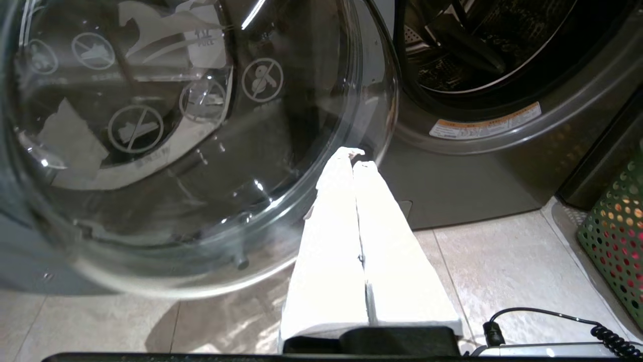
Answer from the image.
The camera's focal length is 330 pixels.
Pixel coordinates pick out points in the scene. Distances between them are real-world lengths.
**Kindly provide the distance between the spot at (x=563, y=109) and the spot at (x=388, y=175). Reply in plain English.**
A straight line from the spot at (x=563, y=109) to the spot at (x=388, y=175) would be 40.2 centimetres long.

**is the spot at (x=528, y=204) closer than 60 centimetres to the camera**
no

**Pick the nearer of the spot at (x=441, y=220) and the spot at (x=563, y=109). Reply in plain English.**
Measured from the camera, the closer of the spot at (x=441, y=220) and the spot at (x=563, y=109) is the spot at (x=563, y=109).

**How far is the spot at (x=507, y=166) from me, looking through this camera? Reply in plain English.**
The spot at (x=507, y=166) appears at a camera distance of 78.7 centimetres.

**From this vantage point, how far off is the spot at (x=388, y=175)? Reply in plain English.**
Measured from the camera, the spot at (x=388, y=175) is 75.3 centimetres away.

**What's the distance from my viewpoint to the spot at (x=86, y=335)? Reply in plain English.**
The camera is separated from the spot at (x=86, y=335) by 77.6 centimetres.

**How far is the spot at (x=465, y=172) from me, looking through this camera? Reply in plain English.**
The spot at (x=465, y=172) has a depth from the camera of 77.7 centimetres.

